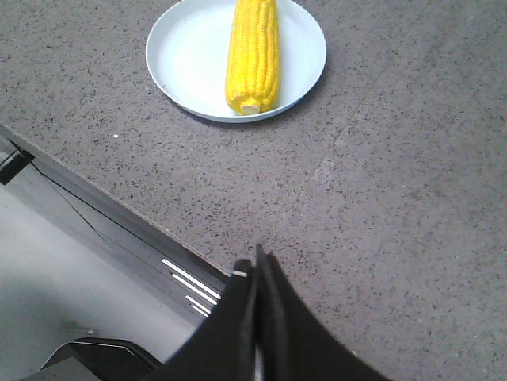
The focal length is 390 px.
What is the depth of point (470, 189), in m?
0.348
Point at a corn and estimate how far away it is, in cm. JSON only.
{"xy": [252, 79], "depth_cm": 34.7}
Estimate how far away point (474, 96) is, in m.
0.400
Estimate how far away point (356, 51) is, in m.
0.429
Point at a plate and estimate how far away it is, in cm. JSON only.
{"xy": [187, 45], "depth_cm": 42.5}
